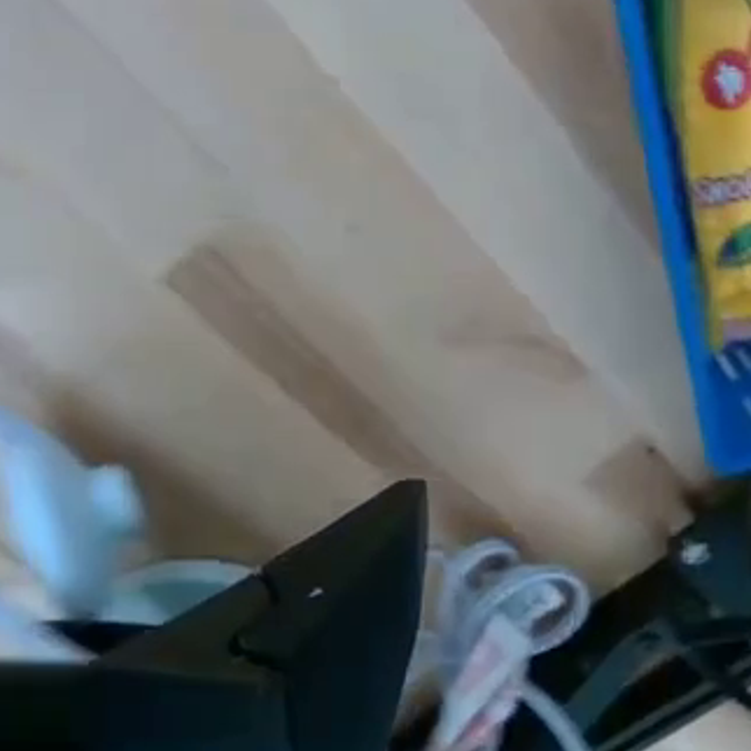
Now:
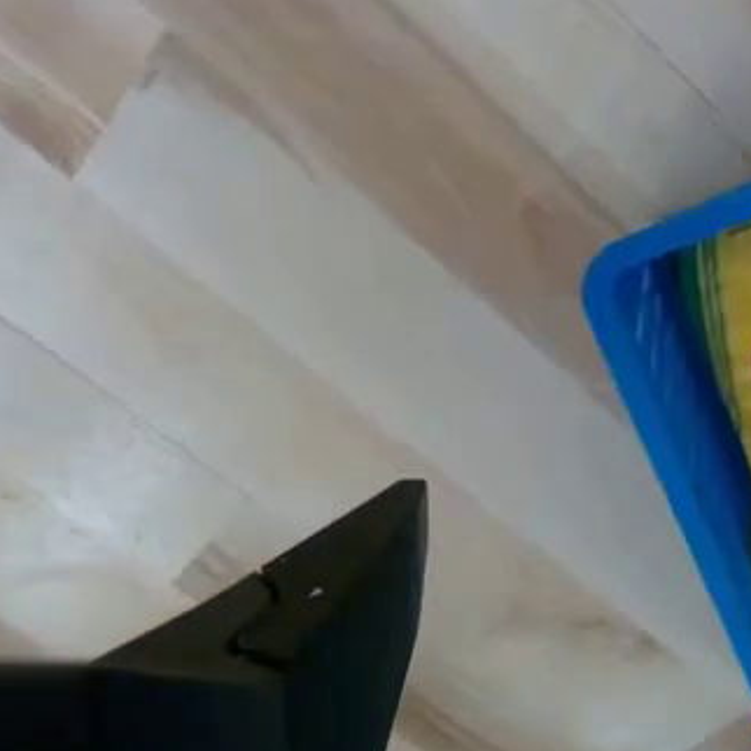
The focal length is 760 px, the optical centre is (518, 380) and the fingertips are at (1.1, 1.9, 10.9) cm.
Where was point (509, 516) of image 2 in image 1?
[478, 234]
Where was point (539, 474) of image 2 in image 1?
[510, 196]
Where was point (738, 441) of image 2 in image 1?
[678, 152]
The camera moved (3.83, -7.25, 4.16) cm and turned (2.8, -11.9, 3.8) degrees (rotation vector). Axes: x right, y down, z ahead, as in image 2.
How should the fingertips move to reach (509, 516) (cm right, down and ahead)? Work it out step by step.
Match in image 1: (478, 234)
Lens distortion: small
With the camera's turn undone = (478, 234) rotated by (-2.8, 11.9, -3.8) degrees = (628, 269)
Disparity in y = 269 - 516 = -247 px
Pixels from centre = 269 - 380 = -111 px
Depth = (focal length * move down - pixels from centre * move ahead) / disparity = (760 * (-7.25) - (-111) * 4.16) / (-247) = (-5510 - (-461.76)) / (-247) = -5048.24 / (-247) = 20.4 cm
Right of the camera = (x - centre x) * depth / focal length = (509 - 518) * 20.4 / 760 = -0.2 cm
Down from the camera = (y - centre y) * depth / focal length = (516 - 380) * 20.4 / 760 = 3.7 cm
Offset = (right, down, depth) - fingertips = (-0.2, 3.7, 20.4) - (1.1, 1.9, 10.9) = (-1.3, 1.8, 9.5) cm
Is that point where the fingertips would close? no
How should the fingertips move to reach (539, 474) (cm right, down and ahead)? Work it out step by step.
Match in image 1: (510, 196)
Lens distortion: small
With the camera's turn undone = (510, 196) rotated by (-2.8, 11.9, -3.8) degrees = (658, 228)
Disparity in y = 228 - 474 = -246 px
Pixels from centre = 228 - 380 = -152 px
Depth = (focal length * move down - pixels from centre * move ahead) / disparity = (760 * (-7.25) - (-152) * 4.16) / (-246) = (-5510 - (-632.32)) / (-246) = -4877.68 / (-246) = 19.8 cm
Right of the camera = (x - centre x) * depth / focal length = (539 - 518) * 19.8 / 760 = 0.5 cm
Down from the camera = (y - centre y) * depth / focal length = (474 - 380) * 19.8 / 760 = 2.4 cm
Offset = (right, down, depth) - fingertips = (0.5, 2.4, 19.8) - (1.1, 1.9, 10.9) = (-0.6, 0.5, 8.9) cm
Is that point where the fingertips would close? no
